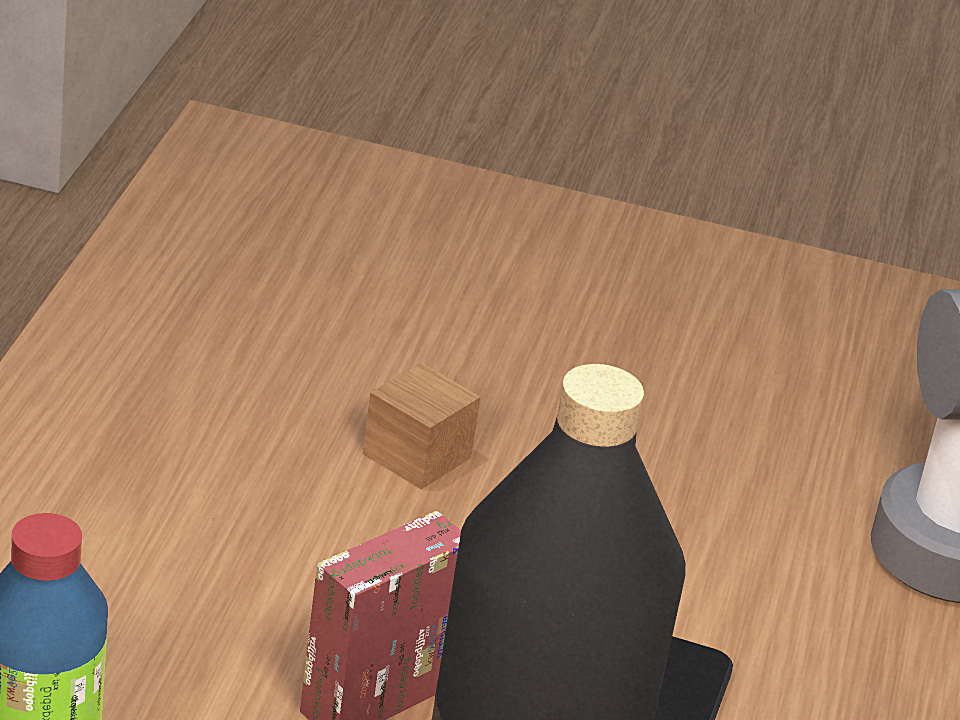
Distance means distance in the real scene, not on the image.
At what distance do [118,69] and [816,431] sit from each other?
1942mm

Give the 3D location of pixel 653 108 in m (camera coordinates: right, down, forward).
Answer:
(0.228, -0.330, 3.576)

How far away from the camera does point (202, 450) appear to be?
57.33 inches

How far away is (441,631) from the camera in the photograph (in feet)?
4.24

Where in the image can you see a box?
(380, 623)

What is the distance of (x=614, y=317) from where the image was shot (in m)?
1.61

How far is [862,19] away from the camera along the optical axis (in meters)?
3.87

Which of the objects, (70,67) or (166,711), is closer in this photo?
(166,711)

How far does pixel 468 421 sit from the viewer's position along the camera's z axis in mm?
1458

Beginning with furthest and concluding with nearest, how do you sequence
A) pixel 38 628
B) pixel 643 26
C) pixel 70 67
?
pixel 643 26 > pixel 70 67 > pixel 38 628

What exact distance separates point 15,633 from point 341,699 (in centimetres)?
17.0

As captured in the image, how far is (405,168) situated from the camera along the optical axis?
1725 millimetres

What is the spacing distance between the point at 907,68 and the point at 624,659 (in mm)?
2833

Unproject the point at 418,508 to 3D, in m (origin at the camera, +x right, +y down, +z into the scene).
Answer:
(-0.032, 0.078, 1.438)

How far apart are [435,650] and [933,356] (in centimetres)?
30.3

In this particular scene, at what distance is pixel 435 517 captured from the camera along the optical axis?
1283 mm

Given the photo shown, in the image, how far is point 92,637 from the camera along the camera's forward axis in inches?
46.49

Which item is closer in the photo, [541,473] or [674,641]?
[541,473]
